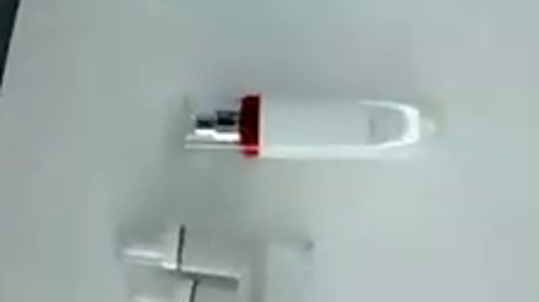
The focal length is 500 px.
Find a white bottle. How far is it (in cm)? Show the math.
Position in the image: (263, 123)
Edge pixels: (309, 160), (312, 101)
Apparent span = sqrt((312 - 309)^2 + (160 - 101)^2) = 59 px
Real span: about 3.6 cm
Distance = focal length * real span / apparent span = 500 * 3.6 / 59 = 30.5 cm
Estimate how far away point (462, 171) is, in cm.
34.2
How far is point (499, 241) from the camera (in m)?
0.334
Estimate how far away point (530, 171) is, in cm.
34.5
